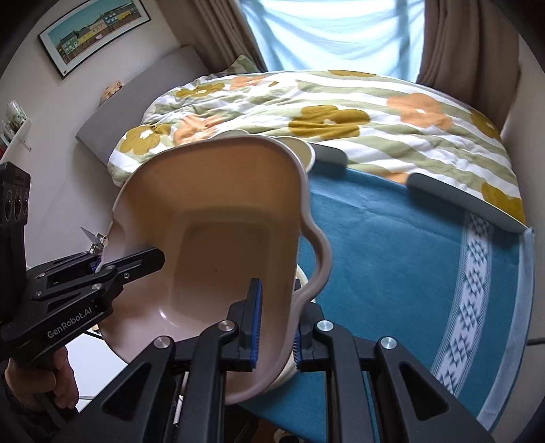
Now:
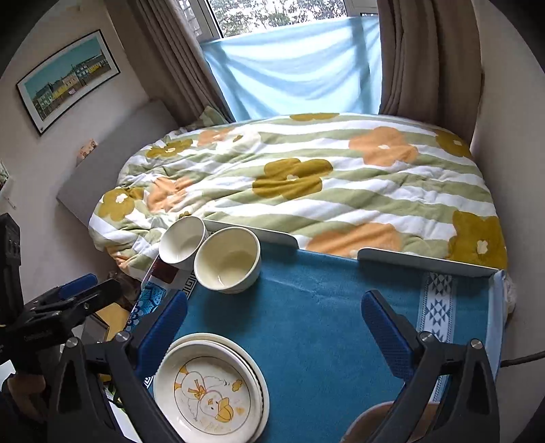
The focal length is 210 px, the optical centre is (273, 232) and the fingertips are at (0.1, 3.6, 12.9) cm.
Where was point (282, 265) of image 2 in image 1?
[331, 181]
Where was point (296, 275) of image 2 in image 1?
[345, 191]
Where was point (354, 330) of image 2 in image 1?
[404, 251]
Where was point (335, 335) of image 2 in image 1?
[385, 254]
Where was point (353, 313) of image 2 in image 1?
[403, 234]
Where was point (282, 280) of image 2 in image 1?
[331, 194]
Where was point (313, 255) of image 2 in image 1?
[363, 174]
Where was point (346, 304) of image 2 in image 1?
[396, 224]
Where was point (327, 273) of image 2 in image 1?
[377, 193]
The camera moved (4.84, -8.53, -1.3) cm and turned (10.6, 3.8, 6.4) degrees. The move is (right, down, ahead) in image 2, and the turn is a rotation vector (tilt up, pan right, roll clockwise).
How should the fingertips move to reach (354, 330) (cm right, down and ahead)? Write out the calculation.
In image 1: (404, 251)
Lens distortion: too large to triangulate
Estimated depth ~ 25.5 cm
Right of the camera ~ 11.4 cm
Down from the camera ~ 13.7 cm
Offset = (right, down, depth) - fingertips = (11.4, 13.7, 25.5) - (0.1, 3.6, 12.9) = (11.3, 10.1, 12.6) cm
Between the fingers? no
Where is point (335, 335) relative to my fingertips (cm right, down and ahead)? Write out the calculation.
In image 1: (385, 254)
Lens distortion: too large to triangulate
Estimated depth ~ 25.9 cm
Right of the camera ~ 8.6 cm
Down from the camera ~ 14.4 cm
Offset = (right, down, depth) - fingertips = (8.6, 14.4, 25.9) - (0.1, 3.6, 12.9) = (8.5, 10.8, 13.0) cm
Between the fingers? no
